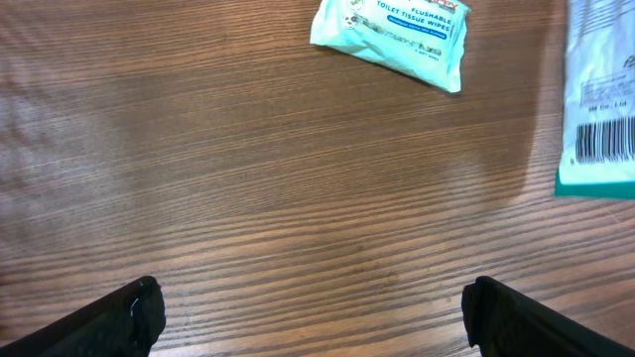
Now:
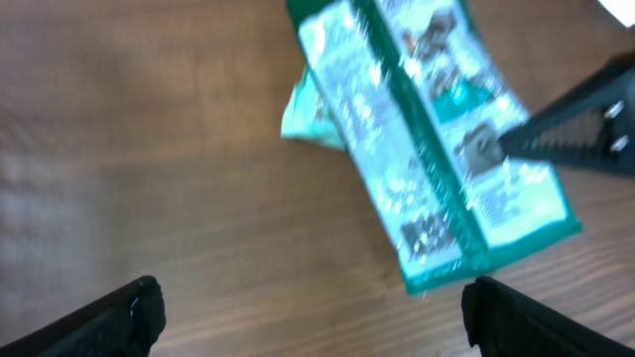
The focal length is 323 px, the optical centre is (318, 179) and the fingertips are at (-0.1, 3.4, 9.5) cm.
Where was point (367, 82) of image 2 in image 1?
out of view
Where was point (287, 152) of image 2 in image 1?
[316, 61]
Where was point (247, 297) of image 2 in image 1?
[271, 216]
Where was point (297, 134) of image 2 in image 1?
[329, 40]
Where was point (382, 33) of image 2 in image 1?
out of view
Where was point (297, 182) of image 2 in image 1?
[326, 97]
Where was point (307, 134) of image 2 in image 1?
[340, 40]
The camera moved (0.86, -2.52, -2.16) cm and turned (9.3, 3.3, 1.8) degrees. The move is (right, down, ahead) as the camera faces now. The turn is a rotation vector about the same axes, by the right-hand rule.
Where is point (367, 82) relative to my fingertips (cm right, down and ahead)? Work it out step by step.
In image 1: out of view, so can't triangulate
Estimated depth ≈ 25.3 cm
Right of the camera = (x − centre x) × depth / focal length = (367 − 318) × 25.3 / 323 = 3.8 cm
Down from the camera = (y − centre y) × depth / focal length = (82 − 179) × 25.3 / 323 = -7.6 cm
From the fingertips = (right, down, depth) − fingertips = (3.8, -7.6, 25.3) − (-0.1, 3.4, 9.5) = (3.9, -11.0, 15.8) cm
Would closing now pinch that exact spot? no
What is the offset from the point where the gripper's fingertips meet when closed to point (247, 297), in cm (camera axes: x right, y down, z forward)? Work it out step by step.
In image 1: (271, 216)
Lens distortion: small
Without the rotation = (271, 216) rotated by (-9.3, -3.3, -1.8) degrees = (252, 273)
Shift in y = 273 − 297 = -24 px
Pixels from centre = 273 − 179 = 94 px
Depth = (focal length × move down − pixels from centre × move ahead) / shift = (323 × (-2.52) − 94 × (-2.16)) / (-24) = (-813.96 − (-203.04)) / (-24) = -610.92 / (-24) = 25.5 cm
Right of the camera = (x − centre x) × depth / focal length = (247 − 318) × 25.5 / 323 = -5.6 cm
Down from the camera = (y − centre y) × depth / focal length = (297 − 179) × 25.5 / 323 = 9.3 cm
From the fingertips = (right, down, depth) − fingertips = (-5.6, 9.3, 25.5) − (-0.1, 3.4, 9.5) = (-5.5, 5.9, 16.0) cm
Would closing now pinch that exact spot? no
